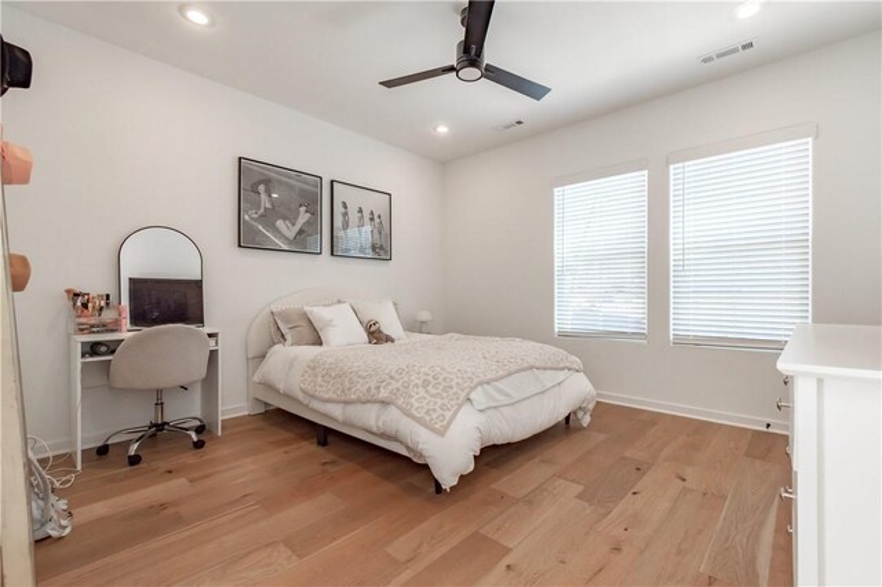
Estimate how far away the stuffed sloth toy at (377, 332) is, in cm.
354.1
